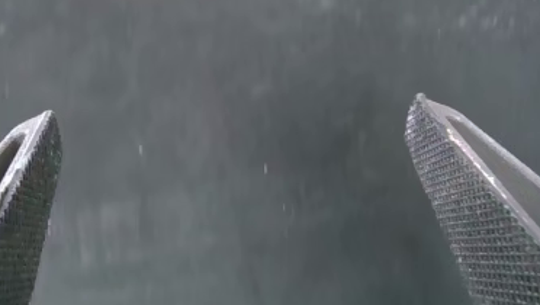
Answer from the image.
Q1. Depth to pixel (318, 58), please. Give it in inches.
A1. 15.8 inches

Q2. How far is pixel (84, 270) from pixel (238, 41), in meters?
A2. 0.229 meters

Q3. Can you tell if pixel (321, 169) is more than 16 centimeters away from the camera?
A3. Yes

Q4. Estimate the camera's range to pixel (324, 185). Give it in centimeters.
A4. 36.1 centimeters

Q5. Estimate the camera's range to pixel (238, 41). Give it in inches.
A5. 16.2 inches

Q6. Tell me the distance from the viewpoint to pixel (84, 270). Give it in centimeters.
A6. 33.6 centimeters

